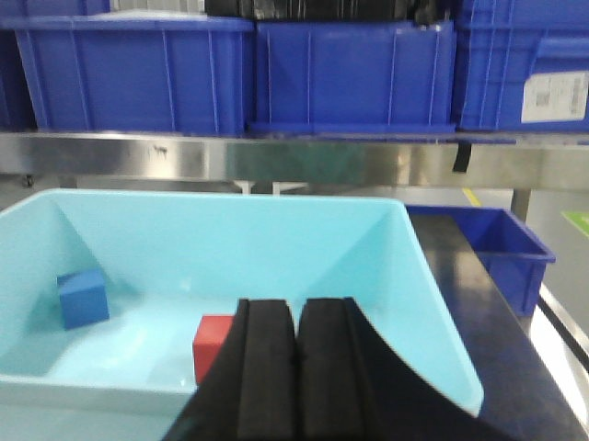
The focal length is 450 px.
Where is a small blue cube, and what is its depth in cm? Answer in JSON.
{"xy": [83, 293], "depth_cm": 37.5}
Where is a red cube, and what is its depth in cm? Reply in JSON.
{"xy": [213, 328], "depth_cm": 31.8}
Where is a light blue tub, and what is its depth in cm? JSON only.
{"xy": [179, 256], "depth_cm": 41.7}
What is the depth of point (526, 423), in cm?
29.4
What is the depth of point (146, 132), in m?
0.677
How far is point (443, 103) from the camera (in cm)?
75.4
